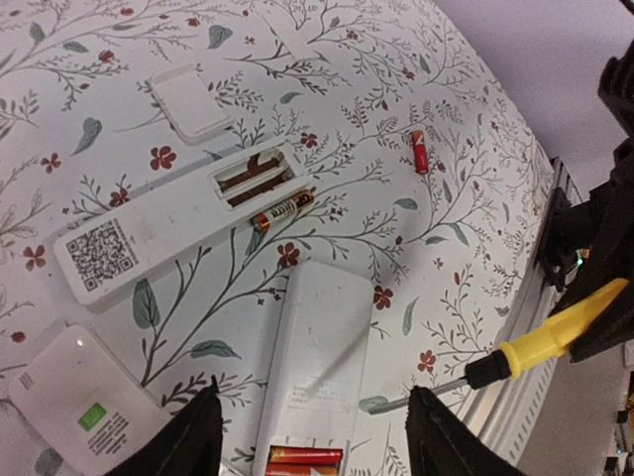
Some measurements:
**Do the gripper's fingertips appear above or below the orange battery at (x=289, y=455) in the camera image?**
Above

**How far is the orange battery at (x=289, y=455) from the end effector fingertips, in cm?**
8.9 cm

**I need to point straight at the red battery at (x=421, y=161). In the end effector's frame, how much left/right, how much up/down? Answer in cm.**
9.3 cm to the right, then 2.3 cm up

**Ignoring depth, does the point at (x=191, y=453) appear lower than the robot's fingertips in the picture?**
Yes

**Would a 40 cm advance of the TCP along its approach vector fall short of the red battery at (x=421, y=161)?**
No

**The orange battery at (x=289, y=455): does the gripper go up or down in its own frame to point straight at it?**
Down

